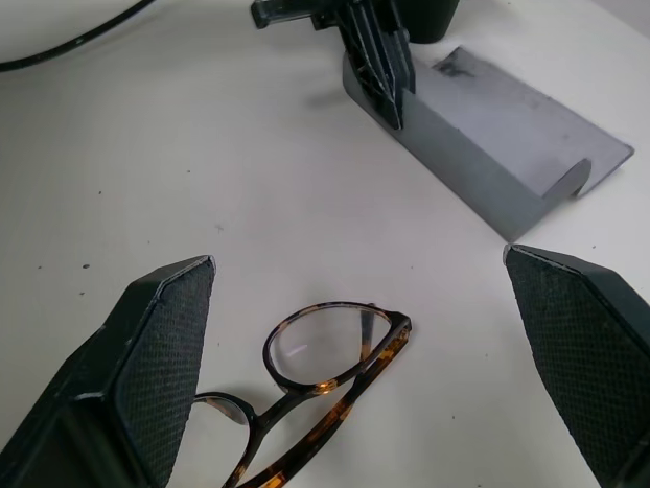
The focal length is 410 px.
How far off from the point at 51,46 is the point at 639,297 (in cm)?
33.9

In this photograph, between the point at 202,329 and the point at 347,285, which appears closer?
the point at 202,329

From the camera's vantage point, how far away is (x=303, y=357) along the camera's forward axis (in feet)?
0.550

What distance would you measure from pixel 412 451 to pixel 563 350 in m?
0.092

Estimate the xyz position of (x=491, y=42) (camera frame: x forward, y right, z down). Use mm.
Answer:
(358, 145, -175)

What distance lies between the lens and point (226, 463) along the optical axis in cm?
14.0

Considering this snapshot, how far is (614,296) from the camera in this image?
0.069 metres

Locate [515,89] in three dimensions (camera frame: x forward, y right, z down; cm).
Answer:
(31.2, 14.4, -11.7)

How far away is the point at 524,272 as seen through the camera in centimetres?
9.5

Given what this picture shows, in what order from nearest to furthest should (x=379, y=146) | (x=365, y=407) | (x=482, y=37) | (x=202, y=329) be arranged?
1. (x=202, y=329)
2. (x=365, y=407)
3. (x=379, y=146)
4. (x=482, y=37)

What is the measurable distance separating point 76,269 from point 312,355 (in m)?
0.111

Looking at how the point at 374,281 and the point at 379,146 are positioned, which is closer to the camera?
the point at 374,281

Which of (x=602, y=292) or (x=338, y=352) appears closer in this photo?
(x=602, y=292)

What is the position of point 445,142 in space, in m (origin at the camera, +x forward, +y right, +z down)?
(0.228, 0.066, -0.056)

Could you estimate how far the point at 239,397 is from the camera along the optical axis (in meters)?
0.154

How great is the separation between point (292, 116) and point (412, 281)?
131 millimetres

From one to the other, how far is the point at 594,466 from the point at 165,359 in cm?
7.5

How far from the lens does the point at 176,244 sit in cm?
19.3

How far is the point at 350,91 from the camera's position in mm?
275

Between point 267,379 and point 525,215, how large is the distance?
148 millimetres

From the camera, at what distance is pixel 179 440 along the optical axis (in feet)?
0.248

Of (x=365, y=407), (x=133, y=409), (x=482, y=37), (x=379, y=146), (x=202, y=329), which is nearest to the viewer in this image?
(x=133, y=409)

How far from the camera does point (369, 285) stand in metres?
0.192
